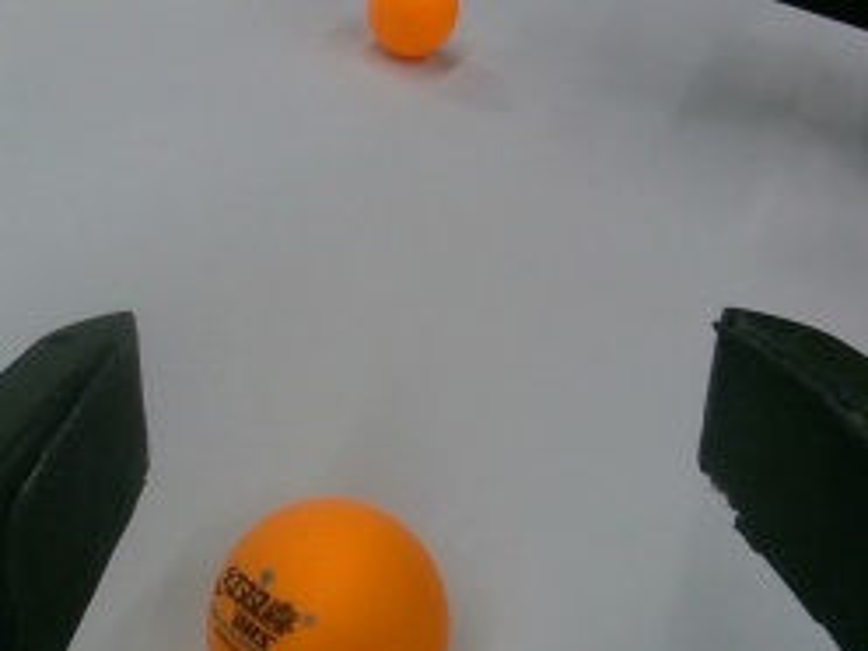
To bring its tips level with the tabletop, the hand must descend 6.6 centimeters.
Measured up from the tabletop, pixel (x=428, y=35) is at 1.6 centimeters.
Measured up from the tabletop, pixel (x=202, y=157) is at 0.0 centimeters.
